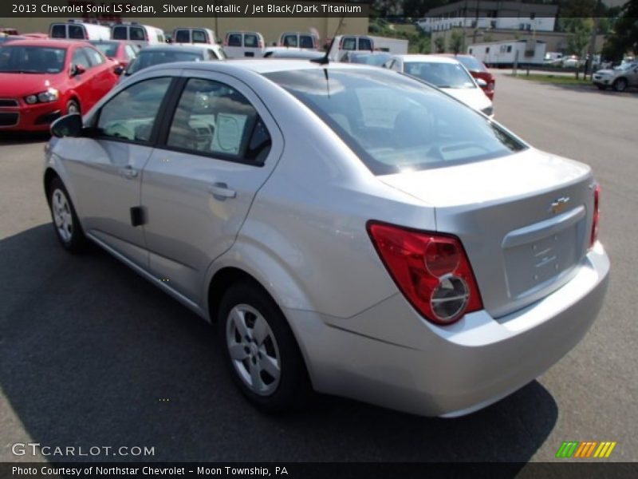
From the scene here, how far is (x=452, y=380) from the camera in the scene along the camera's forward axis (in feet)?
6.72

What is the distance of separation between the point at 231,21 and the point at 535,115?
3338cm

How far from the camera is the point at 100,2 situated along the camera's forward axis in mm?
37344

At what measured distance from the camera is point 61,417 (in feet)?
8.80

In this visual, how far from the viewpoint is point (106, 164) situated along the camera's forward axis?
12.4 ft

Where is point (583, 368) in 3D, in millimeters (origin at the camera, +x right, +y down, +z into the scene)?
(1550, 755, 3178)

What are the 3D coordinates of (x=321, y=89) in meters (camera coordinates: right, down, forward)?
(0.01, -0.80, 2.90)

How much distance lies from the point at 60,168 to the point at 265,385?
286 cm

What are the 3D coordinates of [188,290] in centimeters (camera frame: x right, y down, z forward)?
(-76, 30, 317)

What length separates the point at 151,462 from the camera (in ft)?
7.98

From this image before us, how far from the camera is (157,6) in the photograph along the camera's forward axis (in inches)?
1545

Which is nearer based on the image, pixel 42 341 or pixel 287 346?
pixel 287 346

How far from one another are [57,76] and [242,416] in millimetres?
9490

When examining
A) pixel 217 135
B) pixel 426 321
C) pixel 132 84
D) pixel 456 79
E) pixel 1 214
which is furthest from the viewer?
pixel 456 79

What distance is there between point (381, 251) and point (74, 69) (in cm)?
1046

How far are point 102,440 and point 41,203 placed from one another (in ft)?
14.7

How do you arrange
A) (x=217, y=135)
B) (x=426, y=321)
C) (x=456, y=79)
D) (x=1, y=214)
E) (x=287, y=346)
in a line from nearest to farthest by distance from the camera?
(x=426, y=321) → (x=287, y=346) → (x=217, y=135) → (x=1, y=214) → (x=456, y=79)

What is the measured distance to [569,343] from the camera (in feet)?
8.12

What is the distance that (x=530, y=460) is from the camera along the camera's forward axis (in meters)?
2.46

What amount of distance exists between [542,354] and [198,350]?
6.50ft

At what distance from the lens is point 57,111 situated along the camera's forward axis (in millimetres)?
9711

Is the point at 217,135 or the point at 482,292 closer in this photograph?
the point at 482,292

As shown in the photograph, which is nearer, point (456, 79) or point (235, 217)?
point (235, 217)
